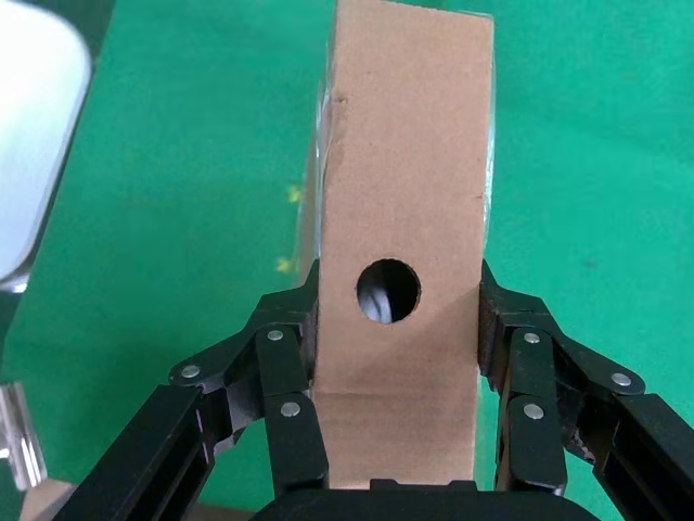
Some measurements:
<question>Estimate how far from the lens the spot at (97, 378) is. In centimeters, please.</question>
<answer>About 37.4 centimeters</answer>
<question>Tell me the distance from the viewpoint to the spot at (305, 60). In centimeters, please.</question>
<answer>About 41.3 centimeters</answer>
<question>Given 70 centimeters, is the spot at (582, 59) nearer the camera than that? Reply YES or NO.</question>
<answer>YES</answer>
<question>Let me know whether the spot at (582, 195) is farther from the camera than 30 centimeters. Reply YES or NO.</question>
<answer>YES</answer>
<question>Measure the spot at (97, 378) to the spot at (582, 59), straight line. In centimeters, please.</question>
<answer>About 50.1 centimeters</answer>
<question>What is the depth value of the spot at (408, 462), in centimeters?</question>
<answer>About 13.9 centimeters</answer>
